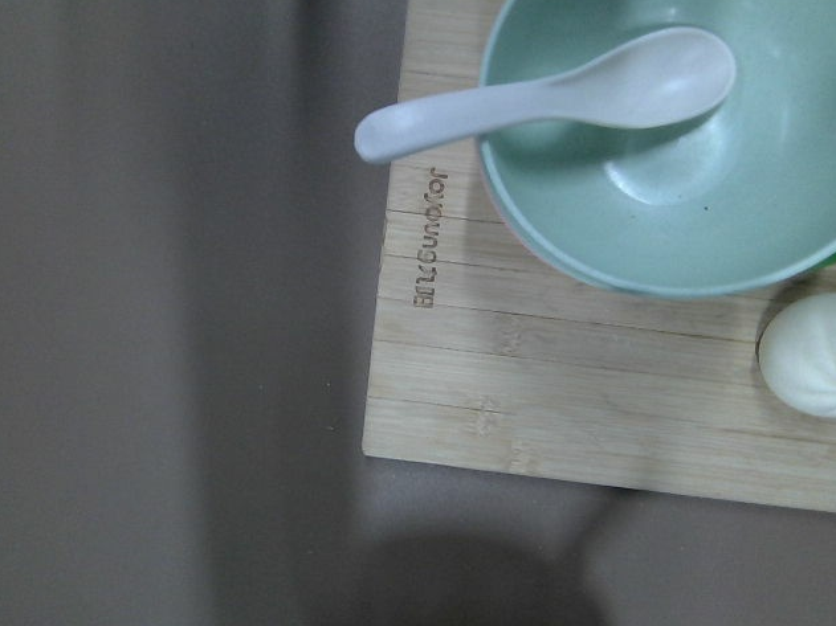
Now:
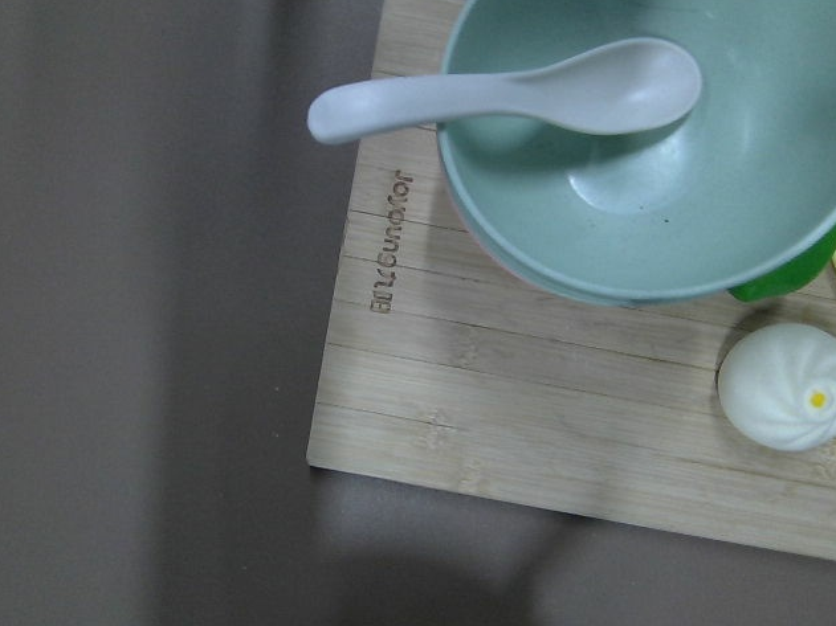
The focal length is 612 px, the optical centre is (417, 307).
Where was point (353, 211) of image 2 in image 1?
[391, 210]
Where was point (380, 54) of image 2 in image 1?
[408, 54]
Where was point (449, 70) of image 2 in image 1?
[487, 80]
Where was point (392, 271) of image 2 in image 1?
[433, 267]
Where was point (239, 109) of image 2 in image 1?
[272, 117]
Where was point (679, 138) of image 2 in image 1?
[714, 124]
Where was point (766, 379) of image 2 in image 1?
[807, 351]
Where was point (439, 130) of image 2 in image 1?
[480, 139]
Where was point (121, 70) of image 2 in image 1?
[155, 88]
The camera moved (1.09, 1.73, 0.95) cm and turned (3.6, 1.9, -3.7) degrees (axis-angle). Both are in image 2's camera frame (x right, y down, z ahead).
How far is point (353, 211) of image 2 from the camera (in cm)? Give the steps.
Same point in image 1: (391, 210)
Lens distortion: small
With the camera's turn undone = (391, 210) rotated by (-3.6, -1.9, 3.7) degrees = (376, 247)
Parallax in y = 247 - 211 = 36 px
Pixels from centre = 247 - 307 = -60 px
Depth = (focal length * move down - pixels from centre * move ahead) / parallax = (612 * 1.73 - (-60) * 0.95) / 36 = (1058.76 - (-57)) / 36 = 1115.76 / 36 = 31.0 cm
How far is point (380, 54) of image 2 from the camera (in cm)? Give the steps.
Same point in image 1: (408, 54)
Lens distortion: small
With the camera's turn undone = (408, 54) rotated by (-3.6, -1.9, 3.7) degrees = (403, 97)
Parallax in y = 97 - 54 = 43 px
Pixels from centre = 97 - 307 = -210 px
Depth = (focal length * move down - pixels from centre * move ahead) / parallax = (612 * 1.73 - (-210) * 0.95) / 43 = (1058.76 - (-199.5)) / 43 = 1258.26 / 43 = 29.3 cm
